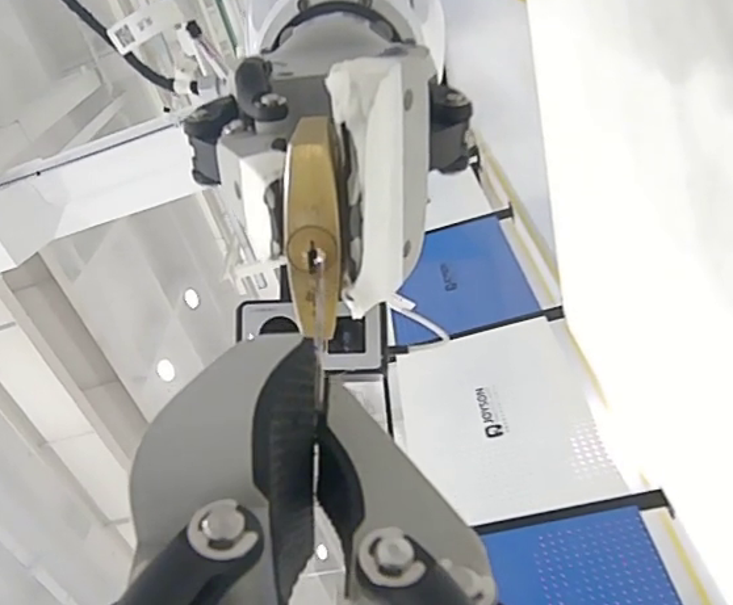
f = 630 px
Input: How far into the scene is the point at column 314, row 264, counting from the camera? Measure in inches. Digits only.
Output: 6
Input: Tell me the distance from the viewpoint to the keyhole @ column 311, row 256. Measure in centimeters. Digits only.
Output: 14
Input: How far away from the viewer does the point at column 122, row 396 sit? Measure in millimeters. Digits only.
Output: 4386
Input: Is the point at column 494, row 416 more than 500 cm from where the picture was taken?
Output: No.
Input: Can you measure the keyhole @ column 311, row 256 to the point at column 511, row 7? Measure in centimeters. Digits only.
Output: 376
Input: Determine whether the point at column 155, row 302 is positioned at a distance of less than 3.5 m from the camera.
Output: No.
